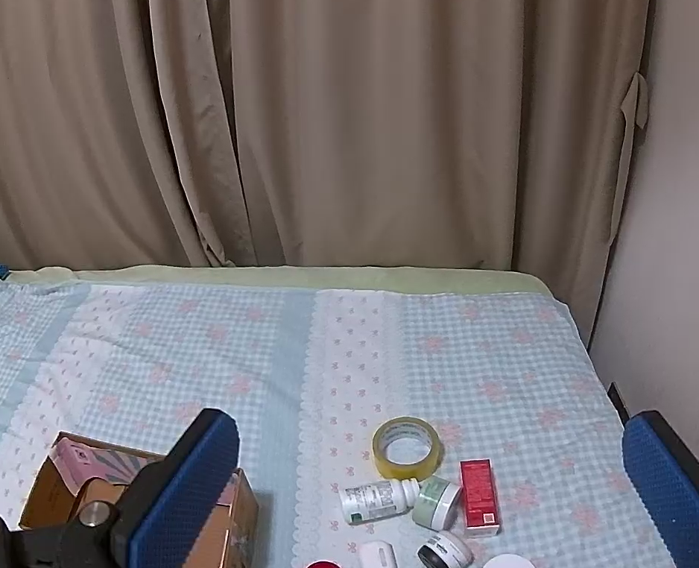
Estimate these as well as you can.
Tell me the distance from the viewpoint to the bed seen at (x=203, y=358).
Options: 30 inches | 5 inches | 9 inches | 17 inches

30 inches

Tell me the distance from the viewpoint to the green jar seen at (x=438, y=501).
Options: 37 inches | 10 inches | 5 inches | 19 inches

19 inches

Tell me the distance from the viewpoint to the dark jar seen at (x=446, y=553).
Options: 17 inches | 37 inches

17 inches

